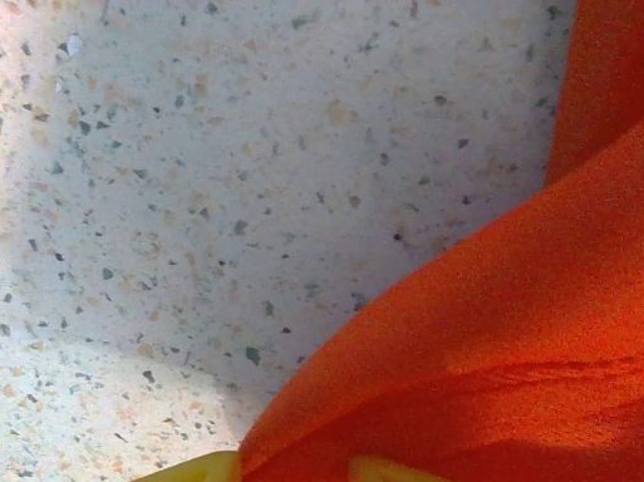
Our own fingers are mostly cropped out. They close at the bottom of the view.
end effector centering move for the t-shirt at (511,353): 0.04 metres to the right, 0.03 metres up
